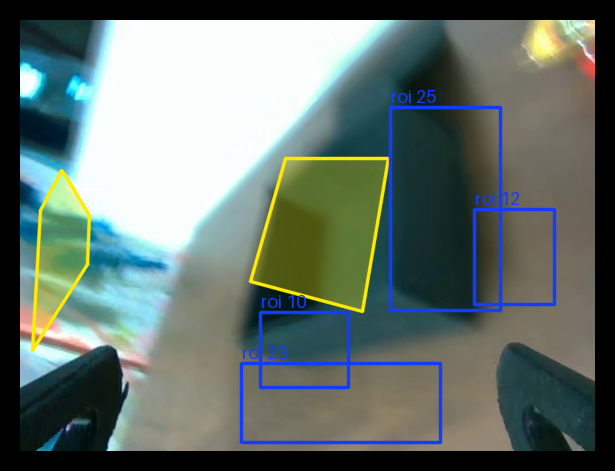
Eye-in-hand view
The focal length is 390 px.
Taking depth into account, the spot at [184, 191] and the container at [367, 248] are 79cm apart.
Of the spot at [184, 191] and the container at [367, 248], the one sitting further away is the spot at [184, 191].
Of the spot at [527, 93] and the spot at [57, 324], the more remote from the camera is the spot at [57, 324].
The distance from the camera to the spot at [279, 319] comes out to 38cm.
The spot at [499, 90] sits 30cm from the camera.
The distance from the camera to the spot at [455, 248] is 27cm.
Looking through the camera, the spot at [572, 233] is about 22cm away.
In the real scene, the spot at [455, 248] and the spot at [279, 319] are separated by 19cm, point to point.
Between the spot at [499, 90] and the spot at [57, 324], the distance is 122cm.
